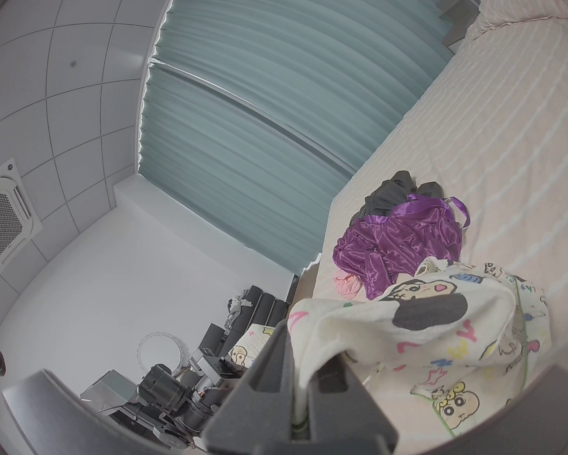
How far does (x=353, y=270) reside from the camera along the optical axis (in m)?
0.542

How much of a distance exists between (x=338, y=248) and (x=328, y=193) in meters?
1.164

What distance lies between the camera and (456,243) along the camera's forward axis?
0.282m

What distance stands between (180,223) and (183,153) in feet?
2.912

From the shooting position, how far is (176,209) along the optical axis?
2320 mm

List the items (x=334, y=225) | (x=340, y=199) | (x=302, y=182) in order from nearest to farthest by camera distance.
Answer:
(x=334, y=225), (x=340, y=199), (x=302, y=182)

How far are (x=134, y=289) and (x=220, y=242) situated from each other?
122.7cm

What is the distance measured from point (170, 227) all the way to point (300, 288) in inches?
72.87

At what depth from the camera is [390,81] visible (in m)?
1.018

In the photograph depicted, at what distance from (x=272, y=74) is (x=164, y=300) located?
2547 millimetres

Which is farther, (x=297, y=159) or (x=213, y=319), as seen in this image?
(x=213, y=319)

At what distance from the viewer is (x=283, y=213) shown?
80.89 inches

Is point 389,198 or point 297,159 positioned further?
point 297,159

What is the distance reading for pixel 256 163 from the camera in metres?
1.775

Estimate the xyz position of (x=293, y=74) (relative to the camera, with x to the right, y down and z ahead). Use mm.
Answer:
(64, -1218, 1202)

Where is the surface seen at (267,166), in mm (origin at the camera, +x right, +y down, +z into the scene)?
(-170, -600, 1767)

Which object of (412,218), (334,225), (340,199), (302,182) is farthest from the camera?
(302,182)

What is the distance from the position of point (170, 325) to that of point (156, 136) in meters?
2.241

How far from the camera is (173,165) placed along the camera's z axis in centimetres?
206.8

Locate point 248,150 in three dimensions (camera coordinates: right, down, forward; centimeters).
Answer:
(-34.8, -74.6, 171.3)

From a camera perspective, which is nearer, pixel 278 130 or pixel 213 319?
pixel 278 130

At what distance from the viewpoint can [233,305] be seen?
6.909 ft

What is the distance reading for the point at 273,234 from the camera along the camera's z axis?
2277 millimetres
